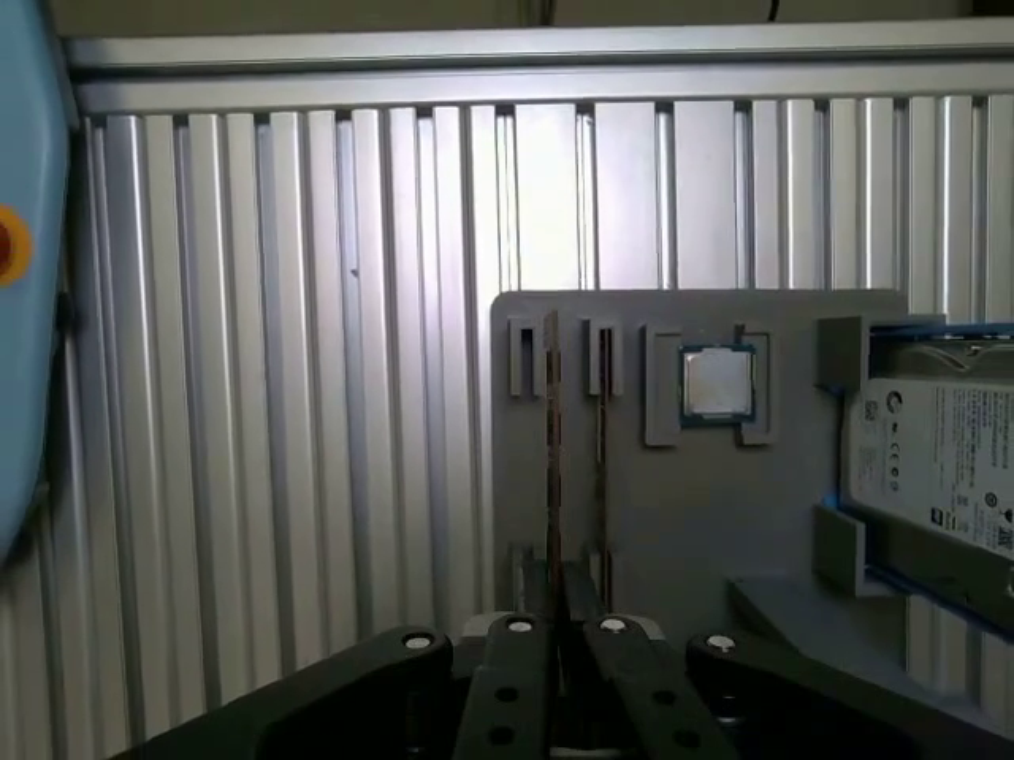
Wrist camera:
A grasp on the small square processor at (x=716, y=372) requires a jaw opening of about thirty-four millimetres.
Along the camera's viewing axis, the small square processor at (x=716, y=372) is two hundred ninety-four millimetres out.
